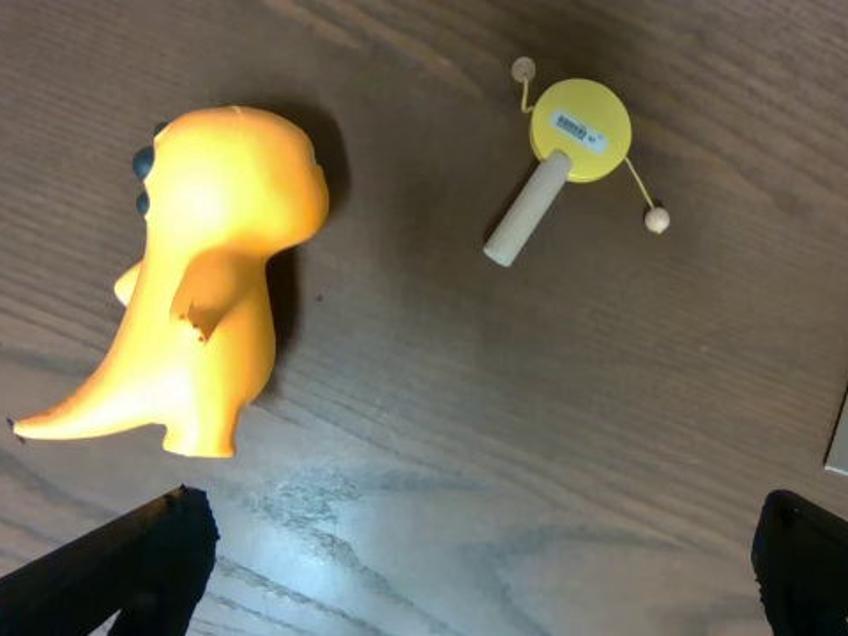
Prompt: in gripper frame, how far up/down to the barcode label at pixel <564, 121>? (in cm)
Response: Move the gripper 3.6 cm up.

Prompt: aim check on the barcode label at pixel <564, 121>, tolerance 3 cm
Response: Nope.

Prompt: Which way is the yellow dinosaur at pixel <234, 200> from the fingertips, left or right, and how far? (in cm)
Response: Looks like 9.0 cm to the left.

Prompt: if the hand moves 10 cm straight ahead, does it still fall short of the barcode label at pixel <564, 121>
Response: Yep.

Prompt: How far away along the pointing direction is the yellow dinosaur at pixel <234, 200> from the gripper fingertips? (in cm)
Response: Roughly 14.0 cm ahead of the tips.

